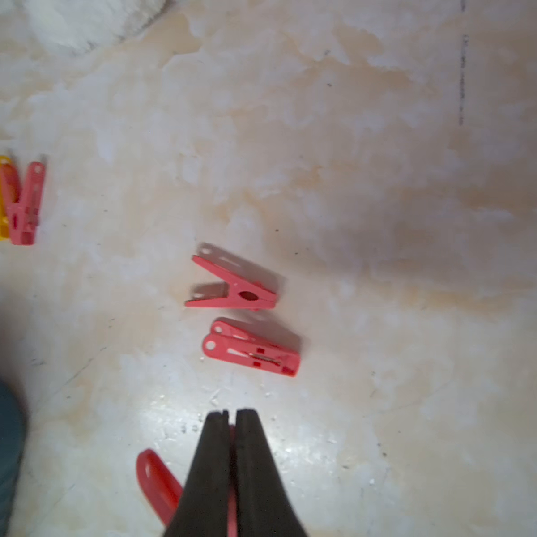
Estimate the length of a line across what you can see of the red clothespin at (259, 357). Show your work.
Real size ≈ 5.6 cm
Edge pixels: (207, 334), (296, 373)
Size in pixels = √((296 - 207)² + (373 - 334)²) = 97 px
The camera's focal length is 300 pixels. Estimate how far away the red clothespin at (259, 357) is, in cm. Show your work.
Distance from the camera = focal length × real size / size in pixels = 300 × 5.6 / 97 = 17.3 cm
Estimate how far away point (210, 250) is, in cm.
19.2
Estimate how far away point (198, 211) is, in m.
0.194
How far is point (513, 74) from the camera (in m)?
0.153
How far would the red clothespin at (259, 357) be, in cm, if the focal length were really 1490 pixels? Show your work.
Distance from the camera = focal length × real size / size in pixels = 1490 × 5.6 / 97 = 86.0 cm
